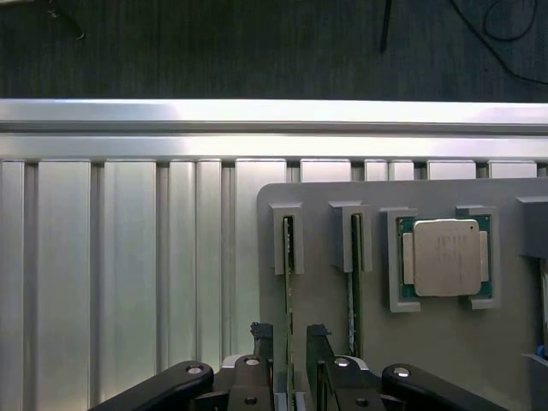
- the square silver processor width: 3.8 cm
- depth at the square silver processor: 18.8 cm
